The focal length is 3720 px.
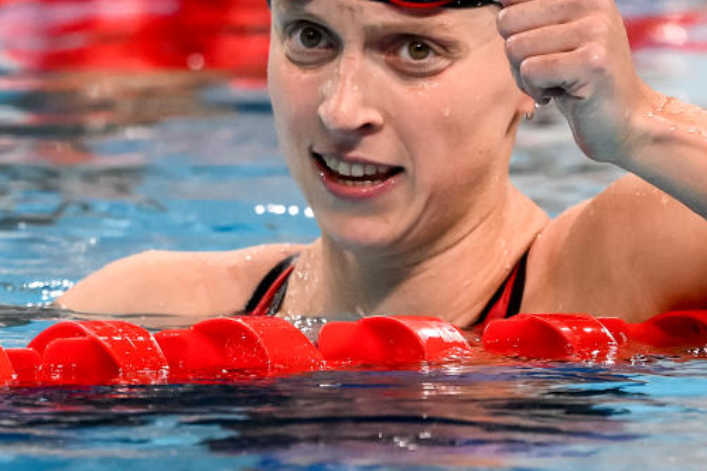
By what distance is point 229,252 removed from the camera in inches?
304

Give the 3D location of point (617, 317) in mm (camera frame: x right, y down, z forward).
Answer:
(457, 142, 6433)

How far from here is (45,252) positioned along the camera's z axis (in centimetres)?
972

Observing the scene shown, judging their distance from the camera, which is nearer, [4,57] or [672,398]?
[672,398]

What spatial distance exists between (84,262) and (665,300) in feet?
11.4

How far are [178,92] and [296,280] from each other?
769 centimetres

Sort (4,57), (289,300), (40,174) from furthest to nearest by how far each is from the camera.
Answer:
(4,57)
(40,174)
(289,300)

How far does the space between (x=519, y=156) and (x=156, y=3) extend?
29.6ft

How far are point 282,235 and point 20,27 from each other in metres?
9.17

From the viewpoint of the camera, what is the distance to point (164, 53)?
17.2 m

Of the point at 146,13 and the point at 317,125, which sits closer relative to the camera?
the point at 317,125

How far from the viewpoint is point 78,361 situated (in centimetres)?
616

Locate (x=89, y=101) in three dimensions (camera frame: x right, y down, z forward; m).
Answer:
(-1.03, -0.53, 14.57)

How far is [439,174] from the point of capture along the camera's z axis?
243 inches

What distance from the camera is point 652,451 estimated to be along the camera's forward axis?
16.9ft

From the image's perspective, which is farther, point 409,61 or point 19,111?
point 19,111

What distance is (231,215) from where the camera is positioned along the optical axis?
34.8 ft

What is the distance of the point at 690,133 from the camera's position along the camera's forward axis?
5.23 meters

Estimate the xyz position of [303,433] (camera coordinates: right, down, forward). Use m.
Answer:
(-0.07, 0.28, 5.33)

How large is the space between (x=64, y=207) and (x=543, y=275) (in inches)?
166

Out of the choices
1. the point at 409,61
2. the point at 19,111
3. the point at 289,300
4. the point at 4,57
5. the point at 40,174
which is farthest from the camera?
the point at 4,57

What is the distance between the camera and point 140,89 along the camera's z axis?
1505 cm

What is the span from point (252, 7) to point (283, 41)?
1454 centimetres
